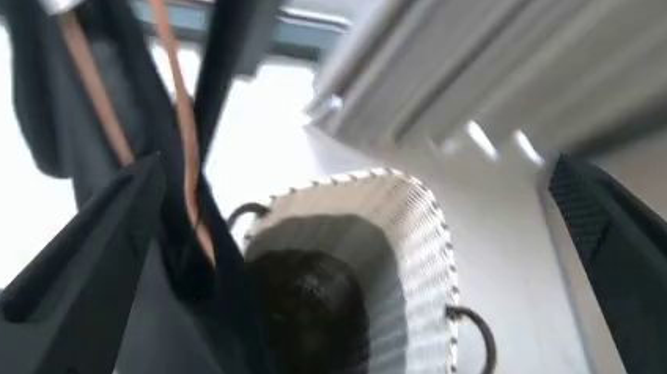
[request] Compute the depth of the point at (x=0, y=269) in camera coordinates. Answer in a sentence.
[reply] Looking through the camera, the point at (x=0, y=269) is about 91.9 centimetres away.
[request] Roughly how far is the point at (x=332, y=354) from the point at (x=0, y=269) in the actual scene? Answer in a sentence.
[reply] distance from the point at (x=332, y=354) to the point at (x=0, y=269) is roughly 67.3 centimetres
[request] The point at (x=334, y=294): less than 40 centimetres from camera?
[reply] no
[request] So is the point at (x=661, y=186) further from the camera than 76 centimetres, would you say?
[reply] yes
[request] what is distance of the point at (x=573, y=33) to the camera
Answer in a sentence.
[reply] The distance between the camera and the point at (x=573, y=33) comes out to 101.5 centimetres.
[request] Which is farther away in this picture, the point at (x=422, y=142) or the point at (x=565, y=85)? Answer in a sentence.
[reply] Of the point at (x=422, y=142) and the point at (x=565, y=85), the one farther from the camera is the point at (x=422, y=142).
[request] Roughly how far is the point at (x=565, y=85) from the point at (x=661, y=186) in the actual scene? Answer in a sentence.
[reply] As the crow flies, the point at (x=565, y=85) to the point at (x=661, y=186) is 35.9 centimetres.
